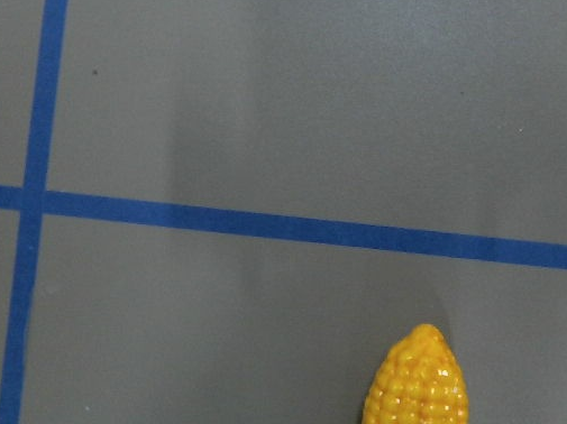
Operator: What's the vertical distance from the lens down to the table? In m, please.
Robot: 0.216 m
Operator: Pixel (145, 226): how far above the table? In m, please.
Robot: 0.000 m
